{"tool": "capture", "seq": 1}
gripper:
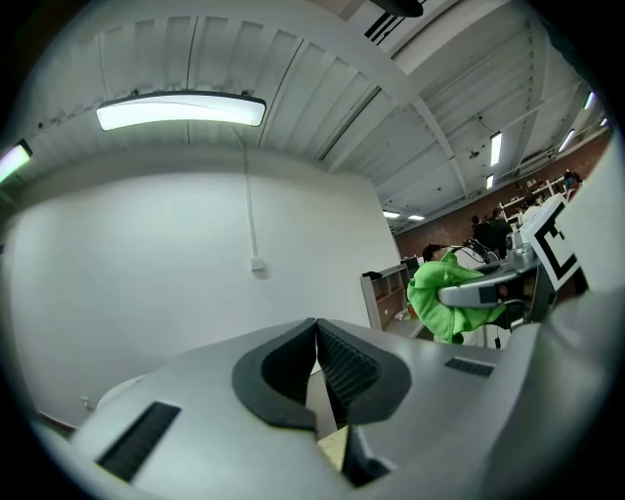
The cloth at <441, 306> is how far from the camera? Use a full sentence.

Relative to the camera, the cloth at <441, 306> sits at a depth of 0.14 m.

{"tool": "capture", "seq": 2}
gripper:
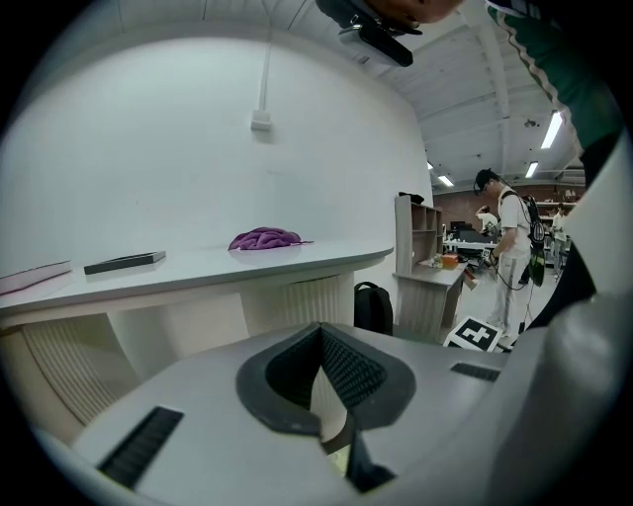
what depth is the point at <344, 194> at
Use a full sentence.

In camera coordinates, the point at <344, 194> has a depth of 0.79 m.

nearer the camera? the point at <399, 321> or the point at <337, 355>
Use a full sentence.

Comparing the point at <399, 321> and the point at <337, 355>, the smaller distance from the camera belongs to the point at <337, 355>.

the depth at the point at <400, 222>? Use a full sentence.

The image puts the point at <400, 222> at a depth of 1.03 m.

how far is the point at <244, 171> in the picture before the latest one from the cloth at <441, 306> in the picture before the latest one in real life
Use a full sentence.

Going straight from the cloth at <441, 306> in the picture before the latest one to the point at <244, 171> in the picture before the latest one covers 1.49 m.

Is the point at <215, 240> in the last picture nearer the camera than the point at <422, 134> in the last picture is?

Yes

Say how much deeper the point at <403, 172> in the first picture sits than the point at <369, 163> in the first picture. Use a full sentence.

How much farther the point at <403, 172> in the first picture is than the point at <369, 163> in the first picture from the camera: 0.29 m.

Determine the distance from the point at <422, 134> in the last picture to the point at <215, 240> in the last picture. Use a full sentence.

The direct distance between the point at <422, 134> in the last picture and the point at <215, 240> in the last picture works out to 3.38 m.

